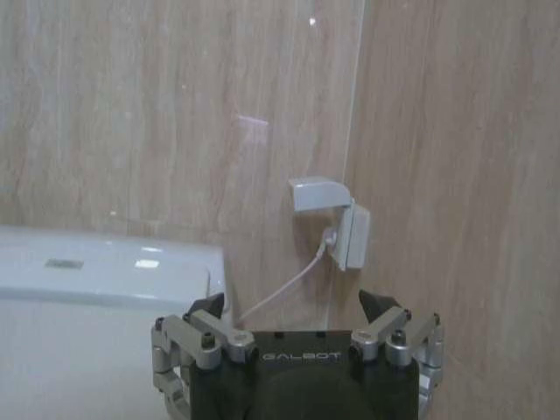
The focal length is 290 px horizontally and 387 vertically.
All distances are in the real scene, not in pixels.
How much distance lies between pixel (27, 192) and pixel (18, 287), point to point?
The straight-line distance between pixel (27, 192) and pixel (18, 287) is 0.33m.
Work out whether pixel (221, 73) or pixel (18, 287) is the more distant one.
In terms of distance to the camera, between pixel (221, 73) and pixel (18, 287) the larger belongs to pixel (221, 73).
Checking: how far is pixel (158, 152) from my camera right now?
From the lens, pixel (158, 152) is about 0.58m away.
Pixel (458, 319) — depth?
Pixel (458, 319) is at a depth of 0.36m.
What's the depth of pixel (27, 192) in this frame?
The distance between the lens and pixel (27, 192) is 0.54m.
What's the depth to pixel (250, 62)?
The z-distance from the camera to pixel (250, 62) is 0.60m.
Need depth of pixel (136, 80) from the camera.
The scene depth at pixel (136, 80) is 0.56m.
